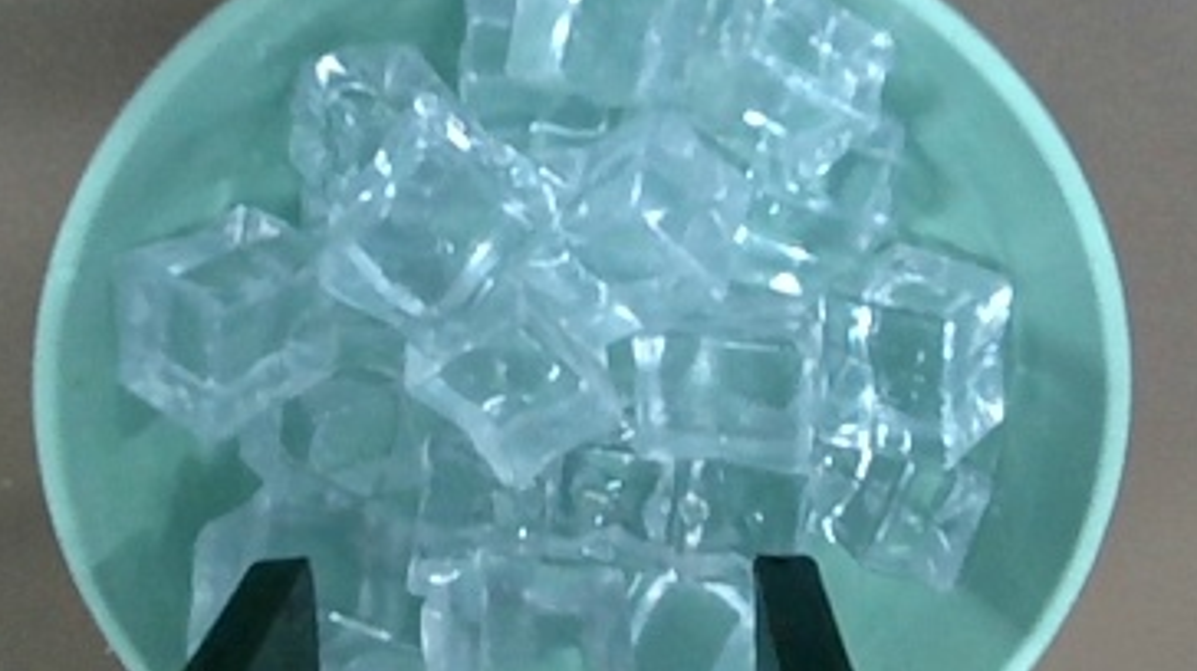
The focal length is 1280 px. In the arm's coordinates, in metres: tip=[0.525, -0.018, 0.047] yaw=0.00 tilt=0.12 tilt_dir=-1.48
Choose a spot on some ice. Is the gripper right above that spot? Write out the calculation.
Ice: at (580, 350)
Where the gripper would land: (534, 577)
Offset right in the picture: about 0.007 m
Offset up in the picture: about 0.032 m
Picture right, in the arm's axes = (cos(yaw), sin(yaw)) = (cos(0.00), sin(0.00)) = (1.000, 0.000)
Picture up, in the arm's axes = (-sin(yaw), cos(yaw)) = (0.000, 1.000)
Move = offset right * picture right + offset up * picture up = 0.007 * (1.000, 0.000) + 0.032 * (0.000, 1.000) = (0.007, 0.032) m
Goal = tip + move = (0.525, -0.018) + (0.007, 0.032) = (0.532, 0.014) m
Length of the move = sqrt(0.007^2 + 0.032^2) = 0.033 m
Lined up (within 0.02 m)? 0.033 >= 0.02, so no
